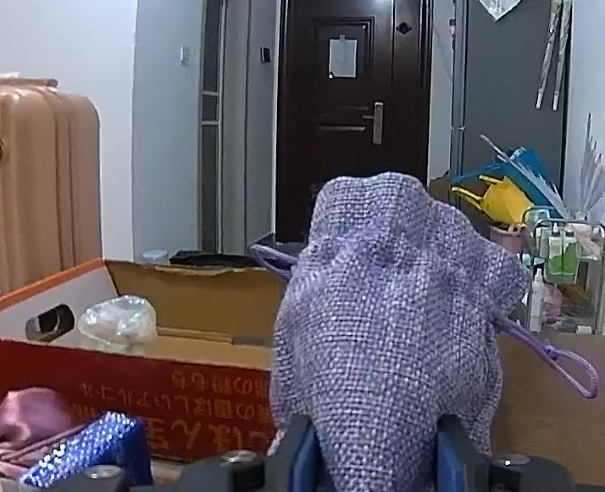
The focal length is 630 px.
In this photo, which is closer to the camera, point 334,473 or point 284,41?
point 334,473

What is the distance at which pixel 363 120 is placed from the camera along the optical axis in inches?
186.61

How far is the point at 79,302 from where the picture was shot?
0.527 meters

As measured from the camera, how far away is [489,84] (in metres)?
2.880

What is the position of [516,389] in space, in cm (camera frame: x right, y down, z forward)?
(16.4, 11.1, 45.9)

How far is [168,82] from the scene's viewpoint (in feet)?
10.435

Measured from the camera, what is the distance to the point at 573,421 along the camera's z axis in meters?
0.402

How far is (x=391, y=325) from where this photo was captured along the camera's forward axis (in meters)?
0.151

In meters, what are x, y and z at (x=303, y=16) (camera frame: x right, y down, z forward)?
(-0.020, -1.786, 4.708)

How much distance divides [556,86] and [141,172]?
6.677 feet

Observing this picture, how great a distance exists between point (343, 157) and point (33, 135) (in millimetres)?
4339

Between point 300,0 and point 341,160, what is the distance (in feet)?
4.321

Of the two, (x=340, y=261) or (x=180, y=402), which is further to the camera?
(x=180, y=402)

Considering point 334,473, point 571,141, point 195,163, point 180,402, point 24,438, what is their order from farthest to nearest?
point 195,163, point 571,141, point 180,402, point 24,438, point 334,473

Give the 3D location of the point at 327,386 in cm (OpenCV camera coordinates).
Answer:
(0.6, 3.3, 14.5)

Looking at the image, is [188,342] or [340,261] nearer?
[340,261]

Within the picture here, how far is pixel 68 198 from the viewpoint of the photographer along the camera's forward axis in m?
0.618

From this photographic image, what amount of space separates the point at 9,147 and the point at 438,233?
500 mm

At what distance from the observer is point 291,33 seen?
4.757 m

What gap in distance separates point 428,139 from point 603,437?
4.429 m

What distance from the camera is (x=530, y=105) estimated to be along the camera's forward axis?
2.845 metres

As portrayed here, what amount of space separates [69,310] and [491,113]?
2.723m

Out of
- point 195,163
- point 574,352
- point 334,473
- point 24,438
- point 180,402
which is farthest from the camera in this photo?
point 195,163
